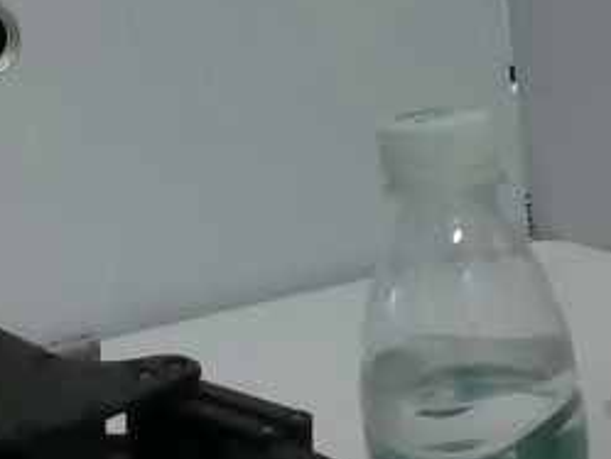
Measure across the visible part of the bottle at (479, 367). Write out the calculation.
Real span ≈ 5.6 cm
Opposite edges: (361, 381), (573, 357)
Span in the image = sqrt((573 - 361)^2 + (381 - 357)^2) = 213 px
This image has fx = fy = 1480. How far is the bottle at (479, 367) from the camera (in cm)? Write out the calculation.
Distance from the camera = focal length * real span / span in the image = 1480 * 5.6 / 213 = 38.9 cm
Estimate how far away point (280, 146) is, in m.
0.964
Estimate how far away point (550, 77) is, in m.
1.004
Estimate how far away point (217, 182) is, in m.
0.946
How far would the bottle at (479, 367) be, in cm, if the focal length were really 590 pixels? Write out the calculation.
Distance from the camera = focal length * real span / span in the image = 590 * 5.6 / 213 = 15.5 cm
